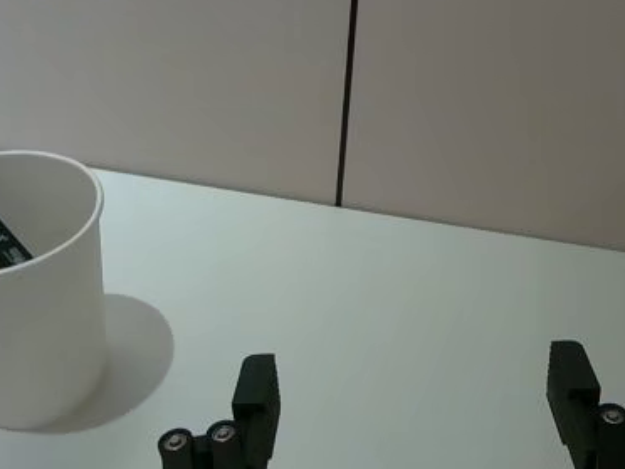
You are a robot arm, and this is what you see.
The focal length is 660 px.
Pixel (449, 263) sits 448 mm from the camera.
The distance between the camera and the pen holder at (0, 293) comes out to 278 mm.
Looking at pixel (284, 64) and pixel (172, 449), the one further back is pixel (284, 64).
